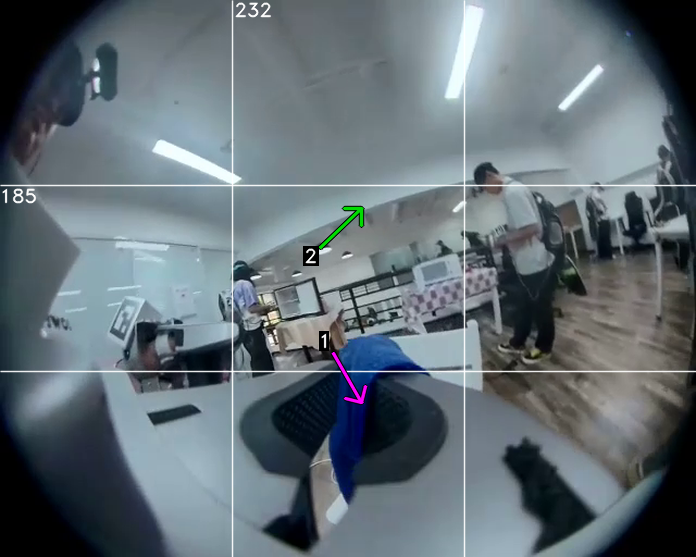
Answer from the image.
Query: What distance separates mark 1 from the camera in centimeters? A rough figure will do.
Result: 9
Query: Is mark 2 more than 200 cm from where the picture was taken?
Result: Yes
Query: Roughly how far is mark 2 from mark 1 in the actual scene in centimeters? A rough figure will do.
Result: 289
